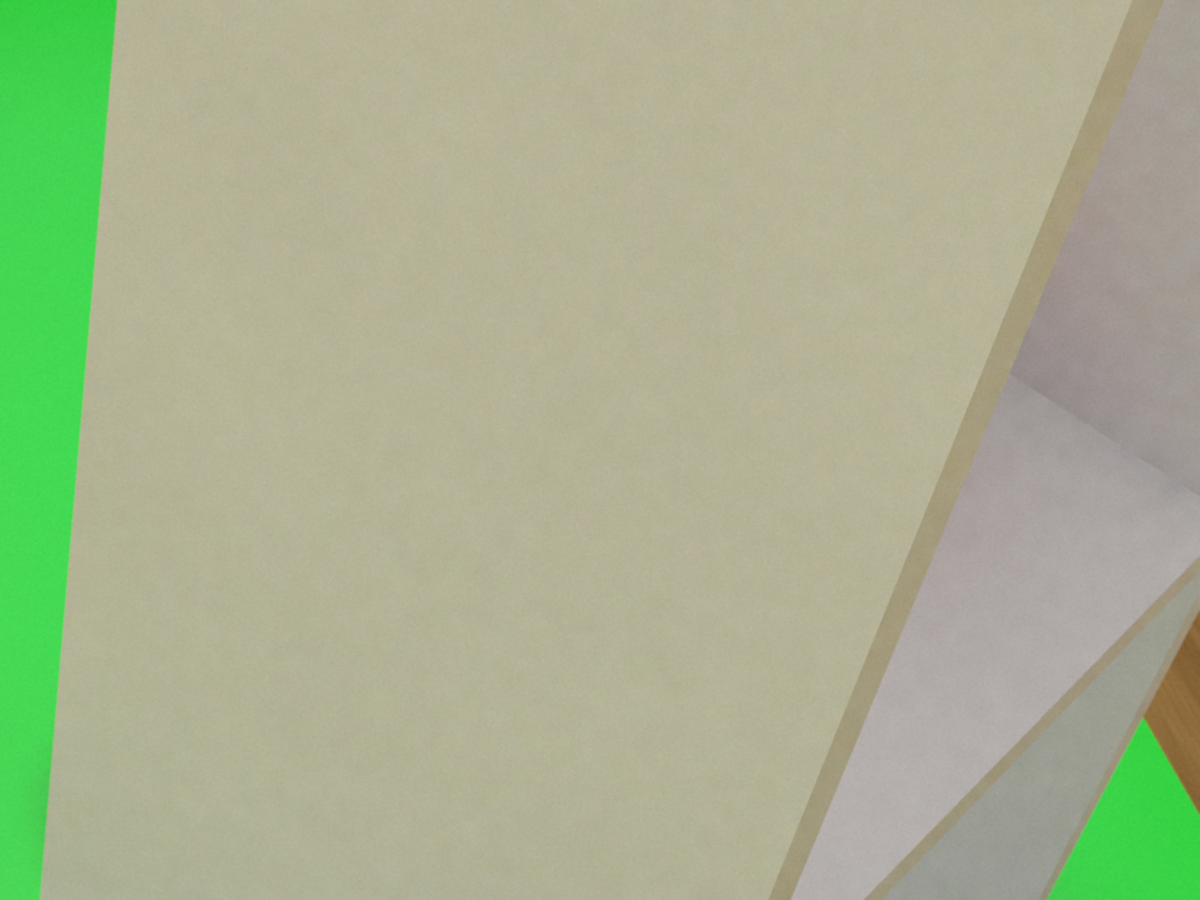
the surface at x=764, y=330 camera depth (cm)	37.8
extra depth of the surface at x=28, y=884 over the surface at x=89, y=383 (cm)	30.1
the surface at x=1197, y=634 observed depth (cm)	118.4
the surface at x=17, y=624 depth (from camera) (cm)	87.4
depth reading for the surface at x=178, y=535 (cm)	50.1
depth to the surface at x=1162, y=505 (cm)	61.9
